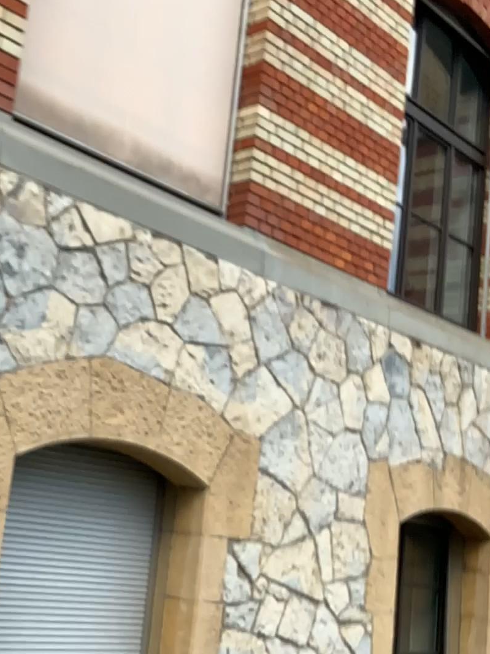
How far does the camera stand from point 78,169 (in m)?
4.94

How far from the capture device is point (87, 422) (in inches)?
188

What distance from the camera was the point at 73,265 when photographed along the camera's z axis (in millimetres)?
4842

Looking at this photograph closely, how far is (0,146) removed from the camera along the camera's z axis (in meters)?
4.60

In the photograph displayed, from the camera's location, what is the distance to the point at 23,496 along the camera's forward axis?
15.7ft

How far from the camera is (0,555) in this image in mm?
4704

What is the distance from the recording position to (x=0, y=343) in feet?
14.8

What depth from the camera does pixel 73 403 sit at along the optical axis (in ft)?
15.5
